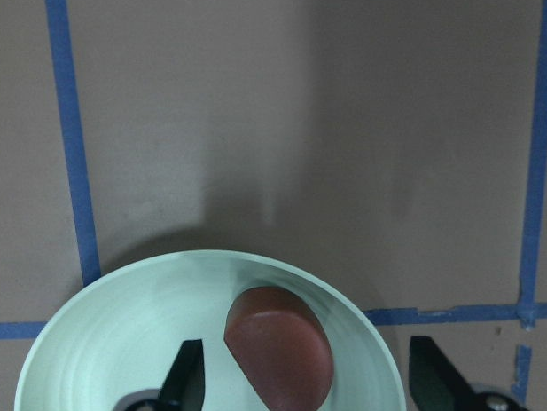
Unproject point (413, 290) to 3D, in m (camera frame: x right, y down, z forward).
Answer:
(0.077, 0.047, 0.226)

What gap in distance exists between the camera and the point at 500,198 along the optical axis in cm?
21.8

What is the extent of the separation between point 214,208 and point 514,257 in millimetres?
166

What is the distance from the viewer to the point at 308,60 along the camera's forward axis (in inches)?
7.90

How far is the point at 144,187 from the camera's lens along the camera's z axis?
0.21m

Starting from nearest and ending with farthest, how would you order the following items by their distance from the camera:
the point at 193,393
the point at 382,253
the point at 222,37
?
1. the point at 193,393
2. the point at 222,37
3. the point at 382,253

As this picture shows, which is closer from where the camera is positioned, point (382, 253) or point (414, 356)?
point (414, 356)

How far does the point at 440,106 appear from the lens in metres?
0.21

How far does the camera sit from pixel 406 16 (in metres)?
0.20

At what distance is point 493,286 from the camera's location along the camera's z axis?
0.23 m

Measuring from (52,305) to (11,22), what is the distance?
5.61 inches

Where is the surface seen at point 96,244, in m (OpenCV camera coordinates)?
(-0.093, 0.020, 0.215)

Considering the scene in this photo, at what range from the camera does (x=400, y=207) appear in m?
0.22

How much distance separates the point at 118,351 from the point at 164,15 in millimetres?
173

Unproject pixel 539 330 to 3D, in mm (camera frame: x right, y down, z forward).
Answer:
(152, 72, 234)

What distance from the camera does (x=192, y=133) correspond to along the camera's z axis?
8.09 inches

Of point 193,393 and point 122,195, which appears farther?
point 122,195

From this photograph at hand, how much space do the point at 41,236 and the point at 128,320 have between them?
6.3 cm

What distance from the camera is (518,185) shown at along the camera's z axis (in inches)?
8.54

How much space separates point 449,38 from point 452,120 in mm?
39

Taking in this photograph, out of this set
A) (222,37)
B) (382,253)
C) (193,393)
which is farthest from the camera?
(382,253)

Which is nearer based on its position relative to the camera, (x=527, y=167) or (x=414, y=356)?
(x=414, y=356)

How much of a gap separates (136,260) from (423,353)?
0.15 metres
